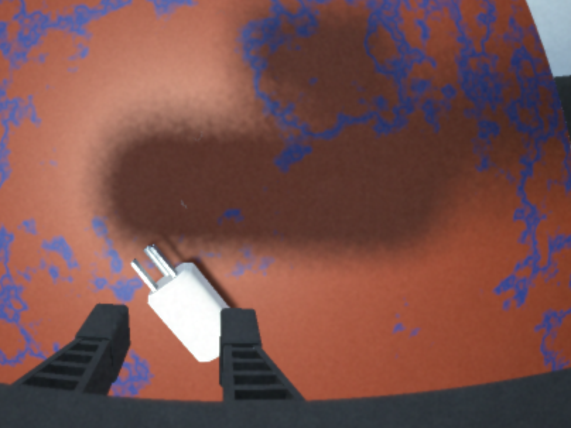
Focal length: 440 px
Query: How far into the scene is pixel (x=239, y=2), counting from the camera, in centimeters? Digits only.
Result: 20.5
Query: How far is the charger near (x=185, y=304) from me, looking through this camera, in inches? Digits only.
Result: 8.0
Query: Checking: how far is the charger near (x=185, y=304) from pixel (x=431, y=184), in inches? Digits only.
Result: 5.7
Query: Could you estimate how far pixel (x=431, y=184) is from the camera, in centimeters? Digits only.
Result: 23.6
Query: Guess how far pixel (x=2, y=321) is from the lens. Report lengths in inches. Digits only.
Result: 8.7
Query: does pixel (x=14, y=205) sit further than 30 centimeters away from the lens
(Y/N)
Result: N.
